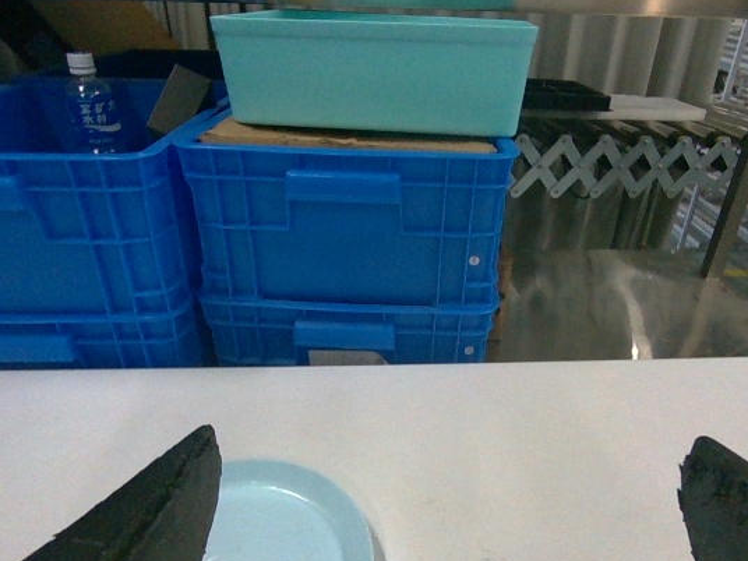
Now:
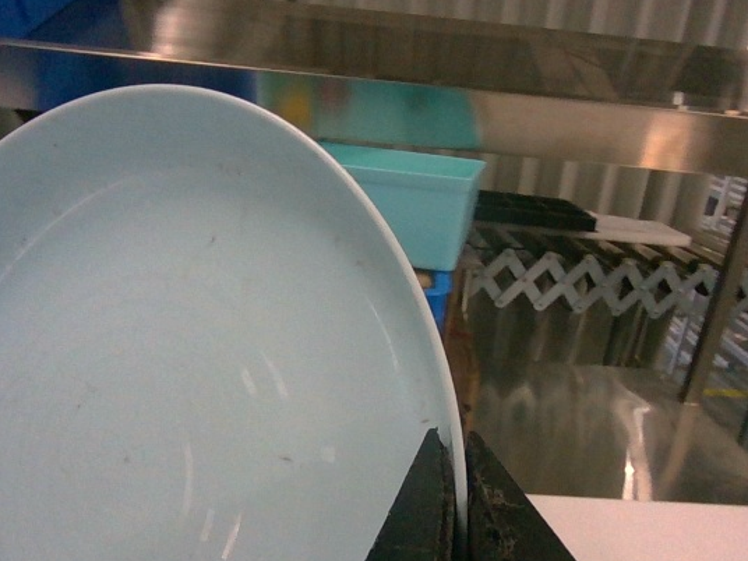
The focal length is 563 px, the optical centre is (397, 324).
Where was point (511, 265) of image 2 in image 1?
[526, 152]
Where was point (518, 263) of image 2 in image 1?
[532, 149]
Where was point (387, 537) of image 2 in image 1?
on the gripper
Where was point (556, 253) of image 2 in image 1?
[570, 135]
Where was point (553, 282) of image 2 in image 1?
[568, 167]
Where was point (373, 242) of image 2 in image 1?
moved
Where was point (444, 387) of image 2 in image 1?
moved
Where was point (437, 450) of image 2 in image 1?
on the gripper
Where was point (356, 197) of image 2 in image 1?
moved
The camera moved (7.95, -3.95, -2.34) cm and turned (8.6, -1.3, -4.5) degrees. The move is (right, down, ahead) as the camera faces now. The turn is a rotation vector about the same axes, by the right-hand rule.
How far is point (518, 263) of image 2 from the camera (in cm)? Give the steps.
Match in image 1: (532, 149)
Lens distortion: small
Without the rotation = (532, 149) rotated by (-8.6, 1.3, 4.5) degrees = (551, 249)
Parallax in x = 551 − 518 = 33 px
Pixels from centre = 551 − 397 = 154 px
Depth = (focal length × move right − pixels from centre × move ahead) ÷ parallax = (563 × 7.95 − 154 × (-2.34)) ÷ 33 = (4475.85 − (-360.36)) ÷ 33 = 4836.21 ÷ 33 = 146.6 cm
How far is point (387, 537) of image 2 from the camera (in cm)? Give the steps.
Match in image 1: it moves with the camera, so can't triangulate
Estimated depth ≈ 7.2 cm
